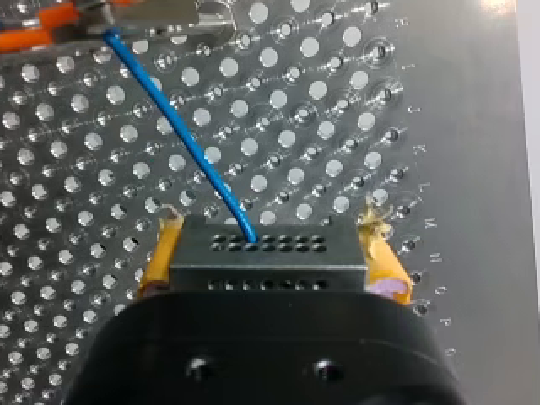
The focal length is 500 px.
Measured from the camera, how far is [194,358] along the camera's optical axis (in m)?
0.074

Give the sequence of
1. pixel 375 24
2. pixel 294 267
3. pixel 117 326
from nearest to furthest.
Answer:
1. pixel 117 326
2. pixel 294 267
3. pixel 375 24

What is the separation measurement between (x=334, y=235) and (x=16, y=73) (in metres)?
0.214

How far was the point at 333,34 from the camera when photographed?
9.46 inches

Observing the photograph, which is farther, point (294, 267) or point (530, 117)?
point (530, 117)

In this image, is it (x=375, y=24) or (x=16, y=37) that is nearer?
(x=16, y=37)

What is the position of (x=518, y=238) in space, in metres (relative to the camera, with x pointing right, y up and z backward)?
(0.130, -0.019, -0.266)

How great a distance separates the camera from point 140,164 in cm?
27.0

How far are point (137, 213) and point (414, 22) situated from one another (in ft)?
0.563

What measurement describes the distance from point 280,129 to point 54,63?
11.9cm

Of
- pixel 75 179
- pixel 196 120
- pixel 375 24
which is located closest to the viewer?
pixel 375 24

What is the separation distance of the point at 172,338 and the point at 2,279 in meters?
0.268

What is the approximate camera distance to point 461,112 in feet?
0.809

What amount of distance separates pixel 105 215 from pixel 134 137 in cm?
4.9

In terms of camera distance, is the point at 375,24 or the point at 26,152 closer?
the point at 375,24

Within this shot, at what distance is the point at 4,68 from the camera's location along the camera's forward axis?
0.260 m

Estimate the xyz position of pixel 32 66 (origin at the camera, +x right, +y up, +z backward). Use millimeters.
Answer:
(-121, 69, -258)

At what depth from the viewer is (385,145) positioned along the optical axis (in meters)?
0.256

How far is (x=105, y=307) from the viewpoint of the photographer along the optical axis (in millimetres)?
302

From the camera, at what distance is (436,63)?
24.0 cm

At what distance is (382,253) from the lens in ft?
0.412

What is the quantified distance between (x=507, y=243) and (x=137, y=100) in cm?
20.6

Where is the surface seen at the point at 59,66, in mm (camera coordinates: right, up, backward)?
(-106, 69, -257)
